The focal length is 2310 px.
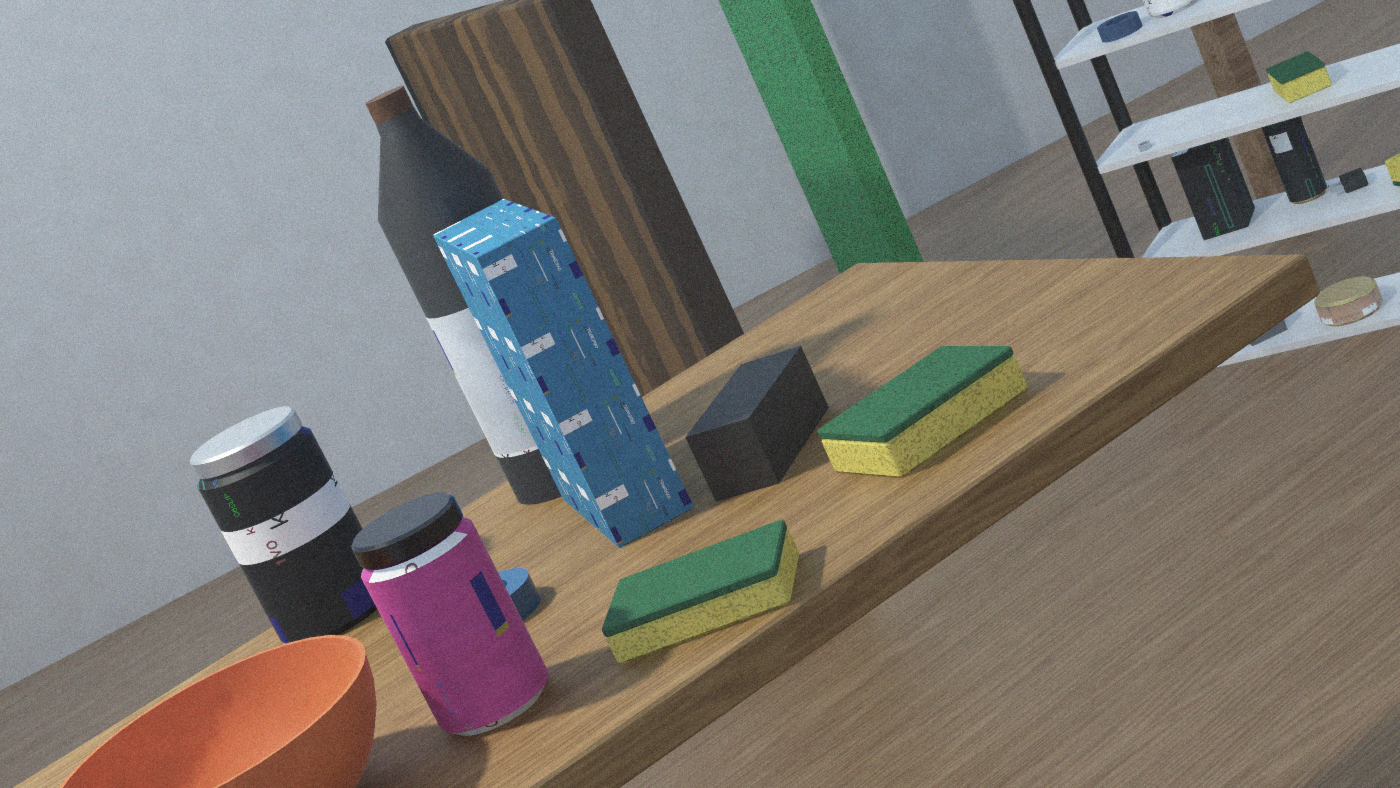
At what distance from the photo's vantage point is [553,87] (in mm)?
2827

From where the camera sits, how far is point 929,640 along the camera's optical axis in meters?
2.750

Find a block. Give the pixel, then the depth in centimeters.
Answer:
(757,424), 148.9 centimeters

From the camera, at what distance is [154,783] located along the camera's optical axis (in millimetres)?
1352

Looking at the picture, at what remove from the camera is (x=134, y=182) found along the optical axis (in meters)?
4.250

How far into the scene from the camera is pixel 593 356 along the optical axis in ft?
4.873

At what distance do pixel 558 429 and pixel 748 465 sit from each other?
0.126 meters

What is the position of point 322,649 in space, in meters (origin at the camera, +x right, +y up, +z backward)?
(-0.221, -0.150, -1.353)

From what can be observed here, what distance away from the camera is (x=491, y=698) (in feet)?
4.281

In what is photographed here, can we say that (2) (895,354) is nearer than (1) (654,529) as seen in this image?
No

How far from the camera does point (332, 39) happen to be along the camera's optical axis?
14.117ft

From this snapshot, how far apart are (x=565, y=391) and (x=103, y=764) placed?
0.368 meters

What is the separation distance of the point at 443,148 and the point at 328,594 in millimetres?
322

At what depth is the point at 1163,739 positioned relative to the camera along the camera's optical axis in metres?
2.295

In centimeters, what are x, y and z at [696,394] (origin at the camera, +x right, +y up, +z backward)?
(-0.3, 0.0, -176.6)

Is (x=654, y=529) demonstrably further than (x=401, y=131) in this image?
No

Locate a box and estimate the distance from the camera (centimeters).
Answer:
(564, 369), 148.1 centimeters

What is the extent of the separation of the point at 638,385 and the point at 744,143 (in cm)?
155.6
